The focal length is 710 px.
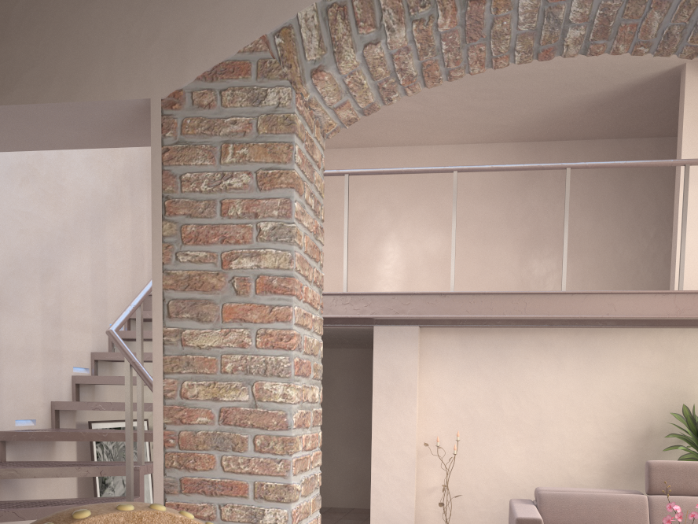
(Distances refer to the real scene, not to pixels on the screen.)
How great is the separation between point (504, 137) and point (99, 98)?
6.52m

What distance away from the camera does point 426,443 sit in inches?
243

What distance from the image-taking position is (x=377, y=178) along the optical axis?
8751mm

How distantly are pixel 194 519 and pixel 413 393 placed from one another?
5641 mm

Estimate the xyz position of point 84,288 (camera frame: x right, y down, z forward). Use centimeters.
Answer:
(-193, 20, 541)

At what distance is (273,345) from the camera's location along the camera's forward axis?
7.13 ft

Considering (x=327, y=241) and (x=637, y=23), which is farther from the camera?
(x=327, y=241)

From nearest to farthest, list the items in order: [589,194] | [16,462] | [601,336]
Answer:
[16,462], [601,336], [589,194]

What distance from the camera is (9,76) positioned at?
2.48 meters

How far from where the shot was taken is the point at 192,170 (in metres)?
2.33

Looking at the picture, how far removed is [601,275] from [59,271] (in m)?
5.62

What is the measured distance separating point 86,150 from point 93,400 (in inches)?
71.1

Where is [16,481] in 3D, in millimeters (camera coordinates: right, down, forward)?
(-2103, 1348, 4367)

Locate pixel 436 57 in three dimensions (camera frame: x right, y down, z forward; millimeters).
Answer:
(276, -611, 2470)

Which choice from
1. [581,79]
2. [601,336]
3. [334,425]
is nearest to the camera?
[601,336]

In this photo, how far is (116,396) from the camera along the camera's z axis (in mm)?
5695

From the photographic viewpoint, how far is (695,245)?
6.31 meters

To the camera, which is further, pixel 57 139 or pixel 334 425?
pixel 334 425

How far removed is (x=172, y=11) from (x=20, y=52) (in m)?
0.50

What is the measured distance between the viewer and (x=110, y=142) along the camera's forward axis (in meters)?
2.75

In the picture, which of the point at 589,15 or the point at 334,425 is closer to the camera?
the point at 589,15

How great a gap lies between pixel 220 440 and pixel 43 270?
10.7 feet

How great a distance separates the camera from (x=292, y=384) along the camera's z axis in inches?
84.4
